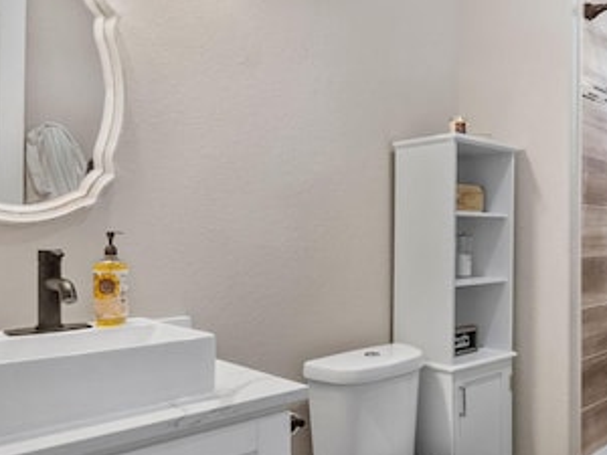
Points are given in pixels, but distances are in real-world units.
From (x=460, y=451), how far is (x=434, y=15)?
1.71 m

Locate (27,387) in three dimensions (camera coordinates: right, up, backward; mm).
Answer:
(-448, -270, -1075)

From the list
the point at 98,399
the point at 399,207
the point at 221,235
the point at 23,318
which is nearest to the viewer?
the point at 98,399

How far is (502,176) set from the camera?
7.29ft

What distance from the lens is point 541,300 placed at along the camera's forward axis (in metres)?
2.15

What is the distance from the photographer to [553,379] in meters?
2.10

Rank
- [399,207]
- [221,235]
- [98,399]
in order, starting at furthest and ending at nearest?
[399,207], [221,235], [98,399]

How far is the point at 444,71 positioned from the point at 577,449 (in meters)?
1.60

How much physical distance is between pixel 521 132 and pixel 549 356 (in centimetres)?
89

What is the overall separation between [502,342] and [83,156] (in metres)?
1.58

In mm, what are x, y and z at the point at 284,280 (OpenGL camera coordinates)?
(-48, -170, -1912)

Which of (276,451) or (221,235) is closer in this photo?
(276,451)

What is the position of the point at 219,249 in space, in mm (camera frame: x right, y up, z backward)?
(-228, -68, -1779)

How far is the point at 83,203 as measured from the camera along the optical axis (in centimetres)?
156

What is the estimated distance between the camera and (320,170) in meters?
2.00

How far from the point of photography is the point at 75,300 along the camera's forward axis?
1.41m

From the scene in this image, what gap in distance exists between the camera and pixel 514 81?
7.45 ft

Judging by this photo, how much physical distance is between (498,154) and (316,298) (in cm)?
92

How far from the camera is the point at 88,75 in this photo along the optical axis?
5.26 ft

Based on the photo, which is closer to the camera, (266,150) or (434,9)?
(266,150)

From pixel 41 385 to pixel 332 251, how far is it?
3.64ft

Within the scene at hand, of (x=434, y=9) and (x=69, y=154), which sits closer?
(x=69, y=154)

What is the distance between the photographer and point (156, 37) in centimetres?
169
